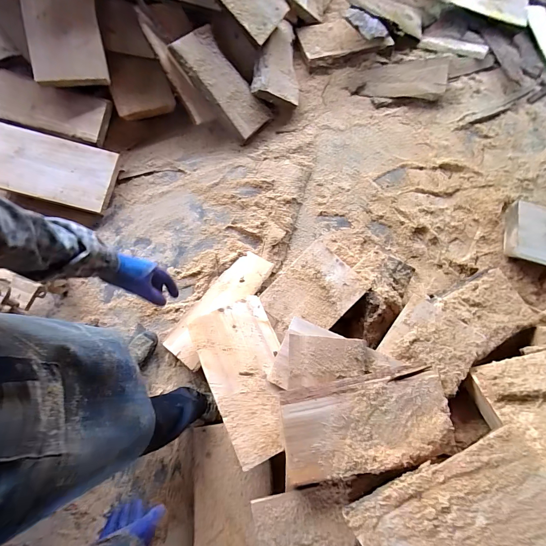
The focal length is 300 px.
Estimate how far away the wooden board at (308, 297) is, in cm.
115.3
